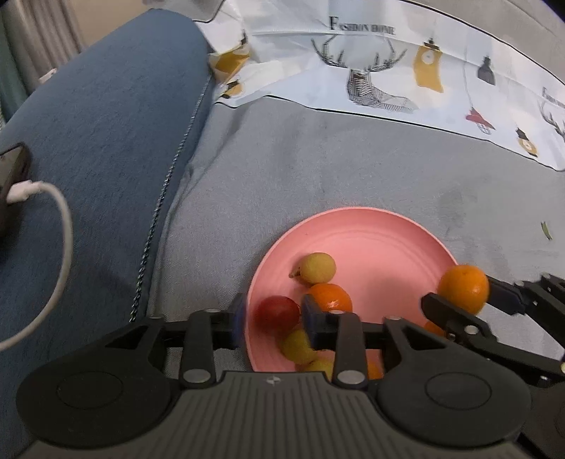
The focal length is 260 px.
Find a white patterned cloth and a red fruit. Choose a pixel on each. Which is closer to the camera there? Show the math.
White patterned cloth: pixel (388, 71), depth: about 39.2 cm
Red fruit: pixel (277, 314), depth: about 18.5 cm
Compare the depths: 18.5 < 39.2
Closer: red fruit
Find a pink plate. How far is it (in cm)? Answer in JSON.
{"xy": [371, 240], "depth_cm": 23.5}
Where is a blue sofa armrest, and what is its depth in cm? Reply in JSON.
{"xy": [106, 124], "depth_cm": 15.8}
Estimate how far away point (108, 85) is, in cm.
16.9
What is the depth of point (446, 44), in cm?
33.7
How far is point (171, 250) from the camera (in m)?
0.217
